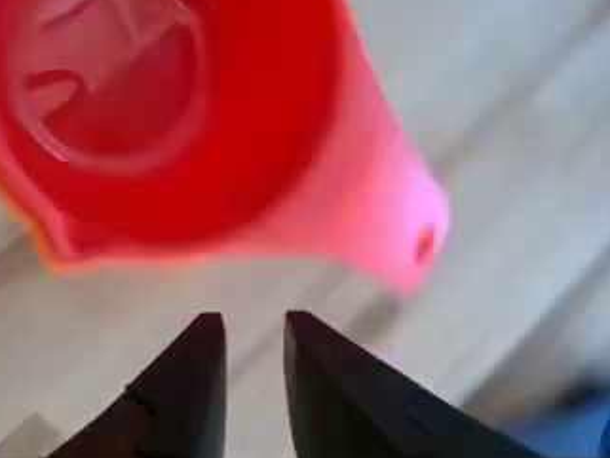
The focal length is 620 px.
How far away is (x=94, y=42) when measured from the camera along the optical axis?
15.2 centimetres

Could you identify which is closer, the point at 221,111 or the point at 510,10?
the point at 221,111

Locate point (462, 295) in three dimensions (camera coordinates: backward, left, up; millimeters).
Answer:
(-257, -61, -26)

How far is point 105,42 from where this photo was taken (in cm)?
15.4

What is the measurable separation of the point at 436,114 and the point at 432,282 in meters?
0.063

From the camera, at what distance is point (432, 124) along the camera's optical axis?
23.0cm

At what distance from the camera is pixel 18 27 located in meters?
0.140

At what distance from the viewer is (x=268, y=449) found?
0.222m

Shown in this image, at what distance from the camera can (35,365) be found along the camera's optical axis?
168mm

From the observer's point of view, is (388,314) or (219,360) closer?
(219,360)

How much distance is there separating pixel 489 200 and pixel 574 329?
0.089 metres

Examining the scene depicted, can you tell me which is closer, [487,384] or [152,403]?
[152,403]

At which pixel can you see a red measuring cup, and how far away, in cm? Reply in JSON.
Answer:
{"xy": [133, 69], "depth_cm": 15.9}

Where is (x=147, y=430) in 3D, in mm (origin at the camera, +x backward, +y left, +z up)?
(-62, 16, -21)

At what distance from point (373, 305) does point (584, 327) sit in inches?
4.95

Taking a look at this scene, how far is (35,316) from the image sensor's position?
165 millimetres

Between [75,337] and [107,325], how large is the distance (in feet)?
0.033

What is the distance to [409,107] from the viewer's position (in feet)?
0.730
